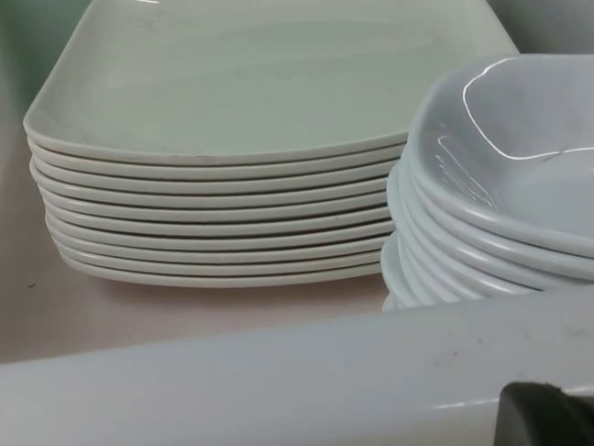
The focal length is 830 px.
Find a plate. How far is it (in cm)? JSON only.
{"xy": [201, 65], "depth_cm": 47.7}
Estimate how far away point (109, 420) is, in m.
0.134
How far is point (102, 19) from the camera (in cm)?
50.2
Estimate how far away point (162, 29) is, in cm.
50.8
